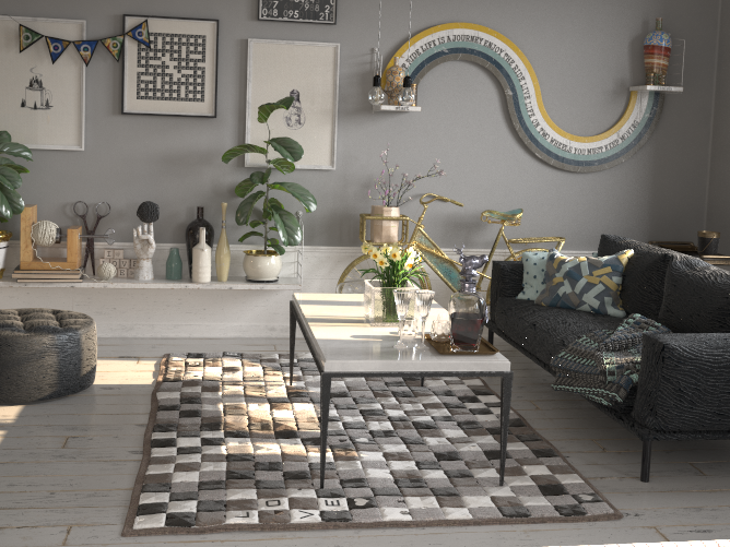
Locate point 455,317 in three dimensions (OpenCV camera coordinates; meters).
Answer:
(0.35, 0.17, 3.75)

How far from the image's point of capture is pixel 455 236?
6385mm

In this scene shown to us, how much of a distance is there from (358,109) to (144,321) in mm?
1912

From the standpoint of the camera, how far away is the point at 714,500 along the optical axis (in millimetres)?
3742

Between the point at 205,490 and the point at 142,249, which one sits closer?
the point at 205,490

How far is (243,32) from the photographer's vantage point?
5.97 m

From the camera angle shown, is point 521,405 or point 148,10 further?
point 148,10

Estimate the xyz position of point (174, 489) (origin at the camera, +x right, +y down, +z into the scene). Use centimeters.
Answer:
(-70, 79, 360)

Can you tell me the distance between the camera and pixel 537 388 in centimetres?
527

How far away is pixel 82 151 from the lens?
234 inches

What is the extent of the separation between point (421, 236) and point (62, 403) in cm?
248

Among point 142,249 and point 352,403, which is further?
point 142,249

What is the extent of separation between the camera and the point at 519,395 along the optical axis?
511cm

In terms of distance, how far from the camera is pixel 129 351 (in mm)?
5756

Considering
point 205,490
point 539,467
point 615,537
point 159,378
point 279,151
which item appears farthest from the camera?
point 279,151

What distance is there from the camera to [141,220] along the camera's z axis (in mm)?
5864

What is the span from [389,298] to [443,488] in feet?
2.87

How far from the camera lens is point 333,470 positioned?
152 inches

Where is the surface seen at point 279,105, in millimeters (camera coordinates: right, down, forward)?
(-510, -1001, 5702)

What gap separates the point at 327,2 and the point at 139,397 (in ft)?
8.99

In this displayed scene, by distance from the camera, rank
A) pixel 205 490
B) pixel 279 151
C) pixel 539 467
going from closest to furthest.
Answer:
pixel 205 490
pixel 539 467
pixel 279 151

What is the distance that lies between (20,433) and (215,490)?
3.72ft

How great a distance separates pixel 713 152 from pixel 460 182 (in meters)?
1.77
